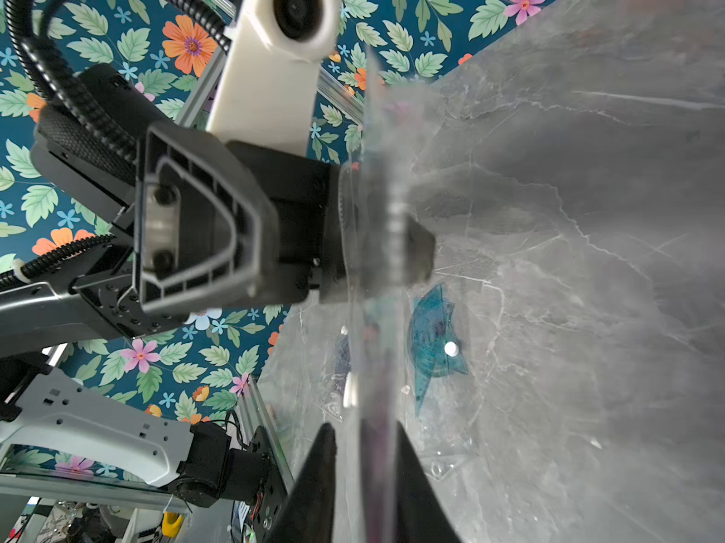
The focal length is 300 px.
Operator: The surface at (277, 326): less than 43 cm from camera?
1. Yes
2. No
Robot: 2
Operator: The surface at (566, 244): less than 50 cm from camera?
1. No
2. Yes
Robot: 2
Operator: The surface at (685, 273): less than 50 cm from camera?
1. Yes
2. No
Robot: 1
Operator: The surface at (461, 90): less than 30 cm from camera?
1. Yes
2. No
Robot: 2
